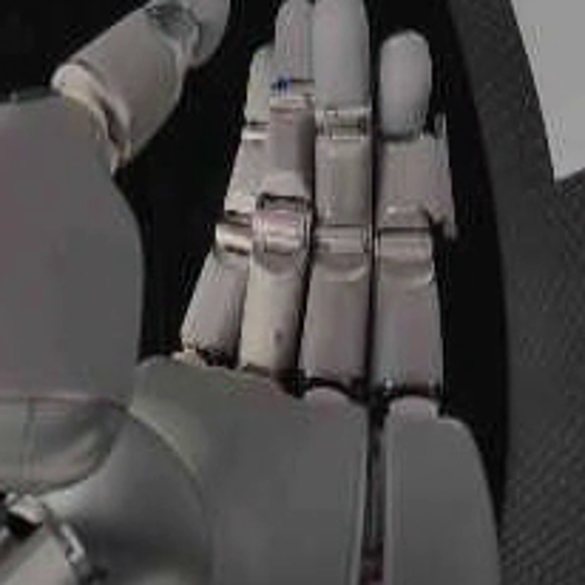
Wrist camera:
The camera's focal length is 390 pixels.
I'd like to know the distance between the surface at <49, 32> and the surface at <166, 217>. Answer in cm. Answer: Somewhere around 43.8 centimetres.
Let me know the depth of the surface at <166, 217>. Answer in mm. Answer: Looks like 574 millimetres.
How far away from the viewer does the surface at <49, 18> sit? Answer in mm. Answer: 596 millimetres.
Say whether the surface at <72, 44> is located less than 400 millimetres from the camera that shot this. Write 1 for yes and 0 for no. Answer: 0
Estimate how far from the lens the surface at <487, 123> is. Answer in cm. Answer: The camera is 29.9 centimetres from the surface at <487, 123>.
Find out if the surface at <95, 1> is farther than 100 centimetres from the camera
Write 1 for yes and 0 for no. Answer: 0
